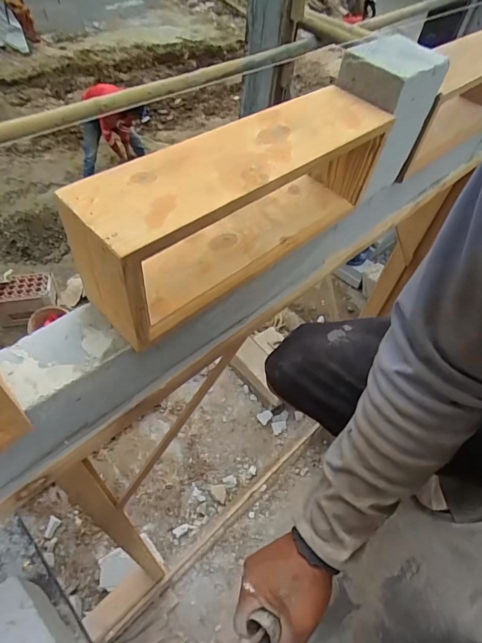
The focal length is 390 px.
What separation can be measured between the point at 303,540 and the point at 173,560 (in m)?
2.214

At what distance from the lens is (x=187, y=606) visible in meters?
2.077

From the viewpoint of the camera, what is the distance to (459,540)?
57.0 centimetres

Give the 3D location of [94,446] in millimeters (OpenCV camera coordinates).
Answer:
(-191, 162, 509)

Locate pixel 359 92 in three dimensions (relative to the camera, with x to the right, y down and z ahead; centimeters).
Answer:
(16.3, -31.4, 53.7)

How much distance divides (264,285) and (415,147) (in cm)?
36.4

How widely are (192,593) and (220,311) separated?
217.7cm

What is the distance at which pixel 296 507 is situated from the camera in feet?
8.056

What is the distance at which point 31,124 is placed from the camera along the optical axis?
1456mm

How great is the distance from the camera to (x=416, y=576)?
1.761 feet

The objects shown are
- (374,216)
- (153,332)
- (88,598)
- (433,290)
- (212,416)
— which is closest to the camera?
(433,290)

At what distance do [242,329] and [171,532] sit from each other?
6.989 ft

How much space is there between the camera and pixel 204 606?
2.085m

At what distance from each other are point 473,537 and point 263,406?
2296 mm

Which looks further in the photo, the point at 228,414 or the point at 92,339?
the point at 228,414

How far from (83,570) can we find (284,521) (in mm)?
1181

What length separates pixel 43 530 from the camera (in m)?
2.289

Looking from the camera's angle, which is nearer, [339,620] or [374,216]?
[339,620]

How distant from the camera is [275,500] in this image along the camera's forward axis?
8.108 feet

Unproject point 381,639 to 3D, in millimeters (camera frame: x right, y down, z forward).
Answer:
(175, 397, 488)

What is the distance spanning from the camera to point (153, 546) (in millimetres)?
2249

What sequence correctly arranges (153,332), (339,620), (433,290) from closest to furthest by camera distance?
(433,290) < (153,332) < (339,620)

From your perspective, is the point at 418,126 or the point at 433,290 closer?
the point at 433,290
